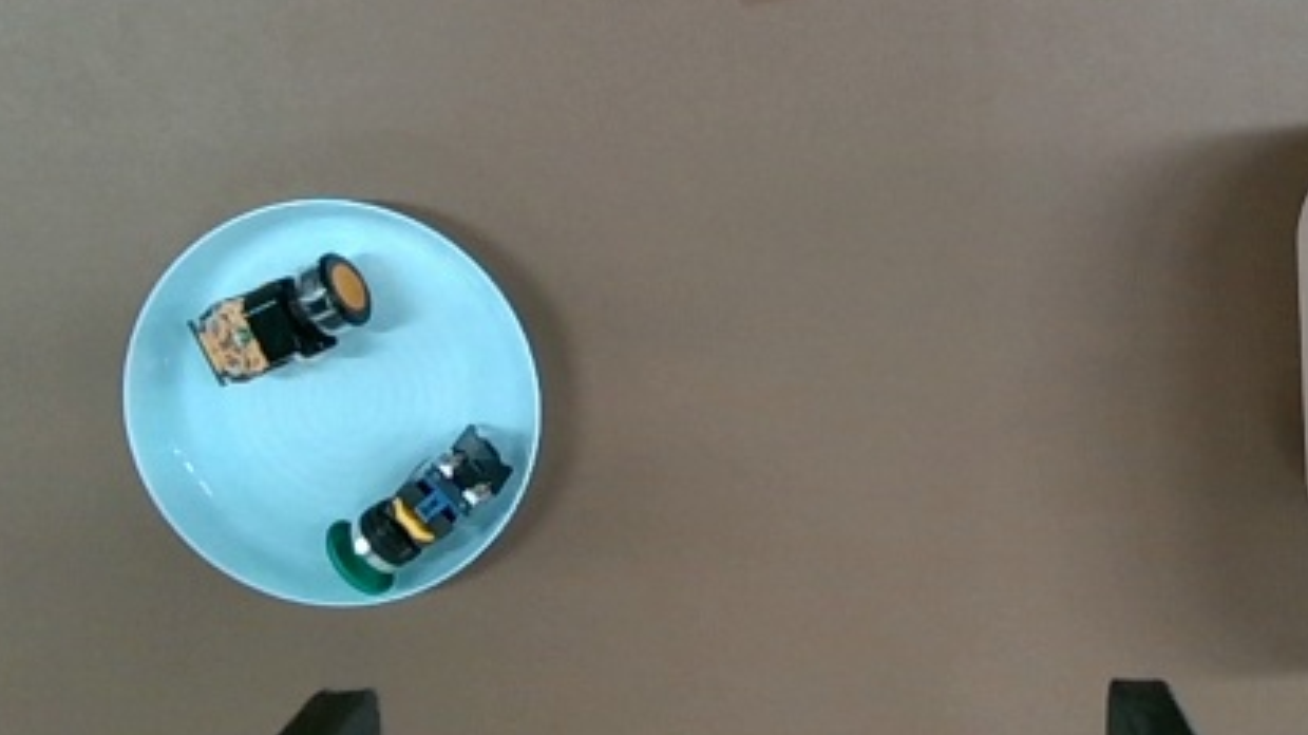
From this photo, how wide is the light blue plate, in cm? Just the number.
18.6
